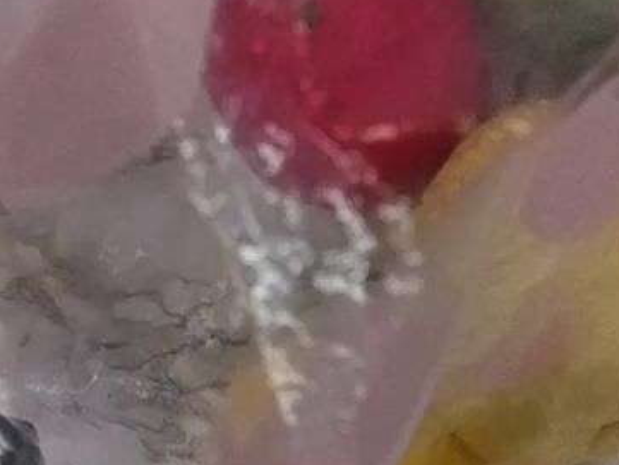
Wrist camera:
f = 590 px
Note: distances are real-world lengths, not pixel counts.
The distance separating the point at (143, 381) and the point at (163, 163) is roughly 82 millimetres.
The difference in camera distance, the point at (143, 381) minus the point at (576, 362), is 71 millimetres.
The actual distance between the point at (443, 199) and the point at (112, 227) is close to 134 millimetres.
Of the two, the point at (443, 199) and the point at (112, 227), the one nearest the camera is the point at (443, 199).
